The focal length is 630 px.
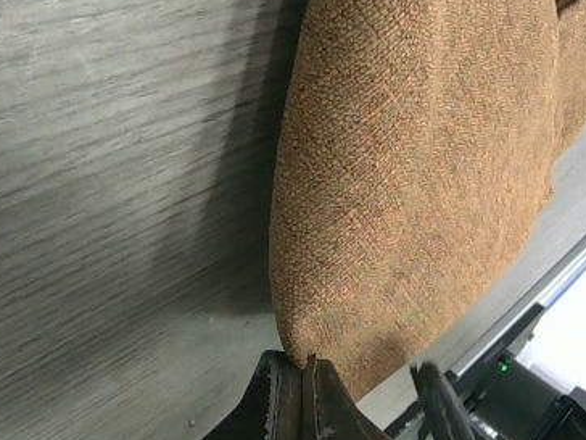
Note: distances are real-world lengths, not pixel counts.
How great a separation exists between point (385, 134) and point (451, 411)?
0.08 meters

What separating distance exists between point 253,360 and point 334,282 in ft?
0.22

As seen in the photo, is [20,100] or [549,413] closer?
[20,100]

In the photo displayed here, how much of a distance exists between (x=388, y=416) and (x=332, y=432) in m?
0.32

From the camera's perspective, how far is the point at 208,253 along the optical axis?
5.81 inches

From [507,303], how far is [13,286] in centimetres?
44.4

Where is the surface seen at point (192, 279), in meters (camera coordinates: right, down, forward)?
(-0.023, 0.014, 0.148)

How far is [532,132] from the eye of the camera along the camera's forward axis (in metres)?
0.22

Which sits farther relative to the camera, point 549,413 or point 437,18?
point 549,413

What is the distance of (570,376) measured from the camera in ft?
2.75

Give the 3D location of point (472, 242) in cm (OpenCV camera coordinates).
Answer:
(6.1, 0.8, 21.4)

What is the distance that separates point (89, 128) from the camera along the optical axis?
104 millimetres

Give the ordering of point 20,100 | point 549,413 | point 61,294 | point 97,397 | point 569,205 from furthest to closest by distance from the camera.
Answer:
1. point 549,413
2. point 569,205
3. point 97,397
4. point 61,294
5. point 20,100

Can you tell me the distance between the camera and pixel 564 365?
0.84 m

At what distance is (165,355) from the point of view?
0.517 feet

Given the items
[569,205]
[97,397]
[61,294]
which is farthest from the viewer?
[569,205]

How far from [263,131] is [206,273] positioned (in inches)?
1.45

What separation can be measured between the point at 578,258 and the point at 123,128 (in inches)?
23.79

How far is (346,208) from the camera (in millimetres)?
135

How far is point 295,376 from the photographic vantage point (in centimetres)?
11.8

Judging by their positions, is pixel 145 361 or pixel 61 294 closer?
pixel 61 294

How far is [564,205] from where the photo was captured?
0.45m

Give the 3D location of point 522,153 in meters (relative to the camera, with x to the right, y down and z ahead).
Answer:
(0.080, -0.023, 0.220)
